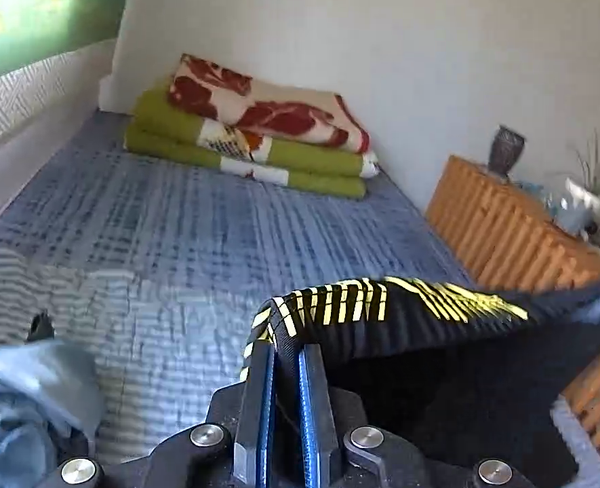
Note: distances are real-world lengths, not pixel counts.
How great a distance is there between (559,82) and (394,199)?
1327 mm

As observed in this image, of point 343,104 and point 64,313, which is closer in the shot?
point 64,313

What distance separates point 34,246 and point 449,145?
1.93m

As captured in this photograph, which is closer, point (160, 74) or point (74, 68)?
point (74, 68)

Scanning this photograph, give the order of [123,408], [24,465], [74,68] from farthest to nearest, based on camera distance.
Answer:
[74,68], [123,408], [24,465]

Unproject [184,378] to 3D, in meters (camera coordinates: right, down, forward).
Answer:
(-0.180, 0.211, 0.605)

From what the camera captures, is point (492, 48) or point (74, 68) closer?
point (74, 68)

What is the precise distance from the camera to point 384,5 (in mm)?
1642

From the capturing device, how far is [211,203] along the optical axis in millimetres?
1186

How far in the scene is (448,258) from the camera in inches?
55.13

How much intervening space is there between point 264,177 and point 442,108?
105.4 centimetres

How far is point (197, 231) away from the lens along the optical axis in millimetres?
1022

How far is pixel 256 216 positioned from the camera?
121.1cm

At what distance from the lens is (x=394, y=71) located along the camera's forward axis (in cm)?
180.6

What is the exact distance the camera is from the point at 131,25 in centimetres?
151.6

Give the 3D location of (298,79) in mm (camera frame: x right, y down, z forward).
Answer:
(-2, -748, 1773)

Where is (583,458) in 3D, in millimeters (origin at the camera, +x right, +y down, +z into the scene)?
(634, 477, 667)

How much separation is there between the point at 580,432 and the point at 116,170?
1472 millimetres

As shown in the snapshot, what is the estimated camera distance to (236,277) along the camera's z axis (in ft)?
2.95

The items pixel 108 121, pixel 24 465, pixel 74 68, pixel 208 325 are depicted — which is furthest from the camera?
pixel 108 121

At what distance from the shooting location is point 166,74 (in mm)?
1661

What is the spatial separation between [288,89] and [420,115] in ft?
2.26

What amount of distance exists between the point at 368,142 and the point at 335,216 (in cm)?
37.5
